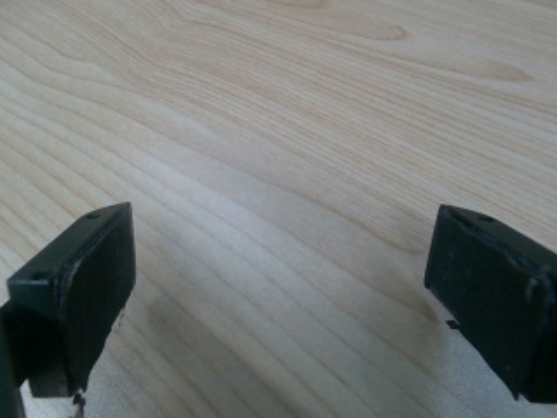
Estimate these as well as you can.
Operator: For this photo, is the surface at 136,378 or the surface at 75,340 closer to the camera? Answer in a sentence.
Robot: The surface at 75,340 is the nearer one.
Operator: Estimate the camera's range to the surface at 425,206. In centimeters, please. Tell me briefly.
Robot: Approximately 12 cm.
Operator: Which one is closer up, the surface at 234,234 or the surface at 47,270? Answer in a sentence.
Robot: The surface at 47,270 is closer.
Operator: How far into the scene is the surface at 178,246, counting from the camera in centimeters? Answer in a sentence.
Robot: I'd say 12 cm.
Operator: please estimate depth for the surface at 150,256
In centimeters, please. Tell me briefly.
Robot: Roughly 11 cm from the viewpoint.
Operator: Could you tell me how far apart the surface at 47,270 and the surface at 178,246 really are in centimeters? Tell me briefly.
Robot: Best guess: 6 cm.
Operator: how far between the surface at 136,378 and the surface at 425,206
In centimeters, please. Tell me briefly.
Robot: About 10 cm.
